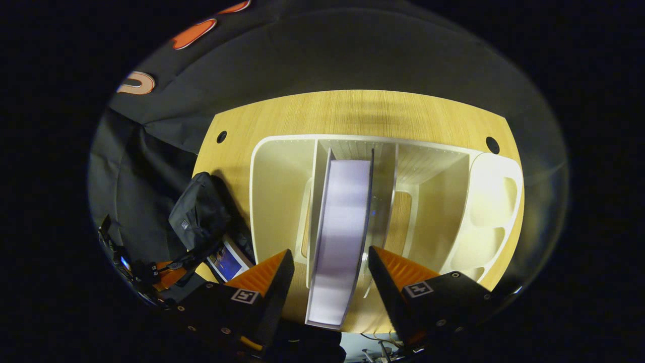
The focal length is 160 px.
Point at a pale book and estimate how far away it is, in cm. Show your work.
Position in the image: (340, 237)
Edges: (317, 236), (365, 243)
Apparent size = sqrt((365 - 317)^2 + (243 - 236)^2) = 49 px
Real size: about 3.4 cm
Depth = focal length * real size / apparent size = 160 * 3.4 / 49 = 11.1 cm
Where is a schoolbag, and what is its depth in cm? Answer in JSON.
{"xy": [198, 217], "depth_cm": 34.4}
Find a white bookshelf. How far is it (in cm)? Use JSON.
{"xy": [282, 201], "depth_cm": 27.8}
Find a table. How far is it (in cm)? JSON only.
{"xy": [353, 110], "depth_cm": 35.7}
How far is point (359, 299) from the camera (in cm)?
25.7
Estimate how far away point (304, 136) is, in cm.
15.7
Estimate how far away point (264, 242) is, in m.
0.23
